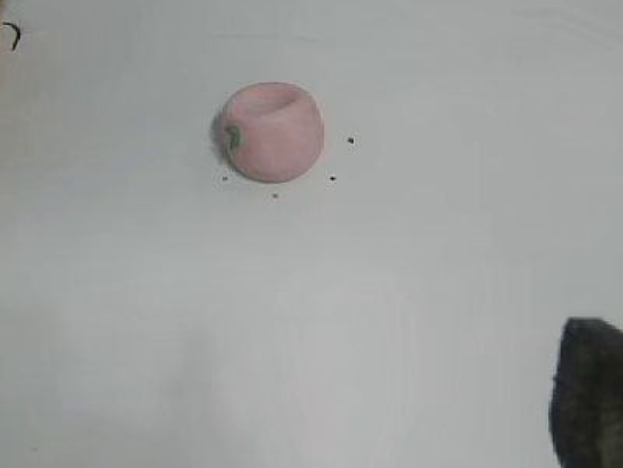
Camera distance of the point at x=33, y=417? -> 37.8 centimetres.
Distance, the point at x=315, y=281 to the point at x=282, y=122? -> 9.4 centimetres.
Tell me the distance from the camera to the point at x=282, y=122. -> 45.4 centimetres.
What is the depth value of the point at x=123, y=64? -> 54.8 centimetres.
Which is farther away in this picture, the point at x=611, y=114 or the point at x=231, y=269? -> The point at x=611, y=114.
How far does the camera sit from the point at x=315, y=281? -> 43.2 centimetres.
Quick one: depth of the point at x=246, y=56? -> 55.6 centimetres.
